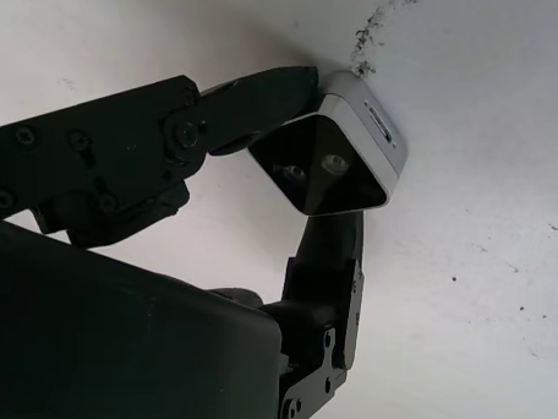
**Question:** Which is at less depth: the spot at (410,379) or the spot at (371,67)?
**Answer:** the spot at (371,67)

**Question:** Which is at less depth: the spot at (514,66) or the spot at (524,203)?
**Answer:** the spot at (514,66)

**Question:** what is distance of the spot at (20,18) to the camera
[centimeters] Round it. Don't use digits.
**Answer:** twenty-one centimetres

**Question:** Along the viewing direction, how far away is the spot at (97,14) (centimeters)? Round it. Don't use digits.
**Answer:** eighteen centimetres

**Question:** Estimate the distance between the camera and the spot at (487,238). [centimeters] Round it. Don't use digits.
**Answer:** twenty centimetres

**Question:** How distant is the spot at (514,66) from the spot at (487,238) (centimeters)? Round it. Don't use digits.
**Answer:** nine centimetres

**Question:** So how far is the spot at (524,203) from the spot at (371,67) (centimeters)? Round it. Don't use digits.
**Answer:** eight centimetres

